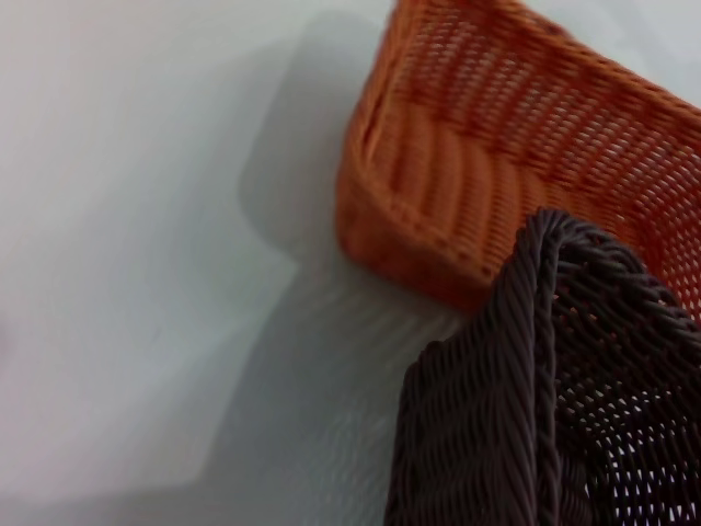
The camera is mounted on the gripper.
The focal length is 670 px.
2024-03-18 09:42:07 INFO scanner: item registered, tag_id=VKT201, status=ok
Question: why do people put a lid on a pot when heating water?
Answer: The lid traps heat and steam, so the water boils sooner.

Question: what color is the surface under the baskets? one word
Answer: White

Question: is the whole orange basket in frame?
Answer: No, it's cut off.

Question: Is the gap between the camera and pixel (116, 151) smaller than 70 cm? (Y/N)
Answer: Y.

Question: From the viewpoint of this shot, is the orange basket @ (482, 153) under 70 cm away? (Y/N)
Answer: Y.

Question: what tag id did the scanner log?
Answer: VKT201

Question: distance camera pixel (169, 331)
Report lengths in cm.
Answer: 36.9 cm.

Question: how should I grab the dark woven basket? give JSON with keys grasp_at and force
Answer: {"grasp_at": "rim", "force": "gentle"}

